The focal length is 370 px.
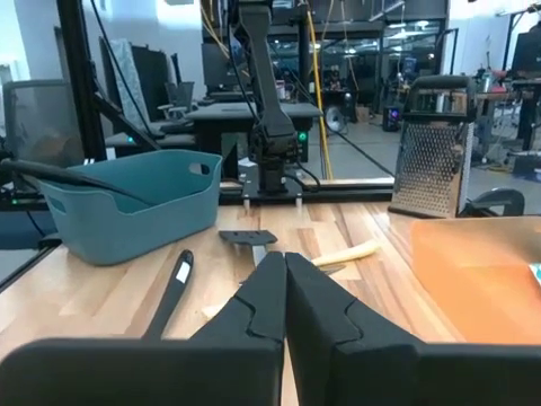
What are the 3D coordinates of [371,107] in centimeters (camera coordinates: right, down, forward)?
(166.9, -158.2, 615.9)

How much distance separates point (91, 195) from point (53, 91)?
1716 millimetres

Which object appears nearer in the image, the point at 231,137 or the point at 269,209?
the point at 269,209

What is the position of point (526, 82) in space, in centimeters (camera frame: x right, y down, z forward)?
(292.5, -137.0, 428.1)

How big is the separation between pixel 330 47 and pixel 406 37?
3.759 ft

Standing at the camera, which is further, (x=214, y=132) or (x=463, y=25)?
(x=463, y=25)

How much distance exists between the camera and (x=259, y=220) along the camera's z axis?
0.685 metres

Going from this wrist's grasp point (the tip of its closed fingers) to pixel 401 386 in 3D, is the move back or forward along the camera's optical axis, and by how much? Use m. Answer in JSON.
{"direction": "back", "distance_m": 0.070}

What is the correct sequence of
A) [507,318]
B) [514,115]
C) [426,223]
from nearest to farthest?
1. [507,318]
2. [426,223]
3. [514,115]

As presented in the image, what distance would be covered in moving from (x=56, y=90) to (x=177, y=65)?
411.2 centimetres

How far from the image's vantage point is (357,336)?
61 millimetres

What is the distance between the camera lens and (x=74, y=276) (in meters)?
0.492

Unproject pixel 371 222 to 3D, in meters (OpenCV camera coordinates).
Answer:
(0.180, 0.036, 0.663)

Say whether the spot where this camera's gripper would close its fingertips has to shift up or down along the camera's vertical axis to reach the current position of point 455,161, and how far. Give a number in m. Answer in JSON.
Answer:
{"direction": "up", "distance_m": 0.088}

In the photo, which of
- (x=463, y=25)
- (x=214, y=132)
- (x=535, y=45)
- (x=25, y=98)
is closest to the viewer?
(x=214, y=132)

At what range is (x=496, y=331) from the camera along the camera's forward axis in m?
0.378

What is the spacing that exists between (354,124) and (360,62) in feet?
3.312

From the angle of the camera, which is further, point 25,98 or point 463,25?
point 463,25

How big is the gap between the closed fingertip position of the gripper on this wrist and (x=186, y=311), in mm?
339

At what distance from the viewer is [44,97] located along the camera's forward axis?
5.942 feet

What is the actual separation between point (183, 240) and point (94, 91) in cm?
35.6

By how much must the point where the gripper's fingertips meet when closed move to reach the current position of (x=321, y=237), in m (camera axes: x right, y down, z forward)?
(0.078, 0.038, 0.498)

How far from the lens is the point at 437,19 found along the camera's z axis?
5.549 m

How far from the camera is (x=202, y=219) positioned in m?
0.621

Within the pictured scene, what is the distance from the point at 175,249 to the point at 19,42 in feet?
19.352

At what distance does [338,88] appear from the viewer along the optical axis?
6.074 m

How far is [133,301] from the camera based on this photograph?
433mm
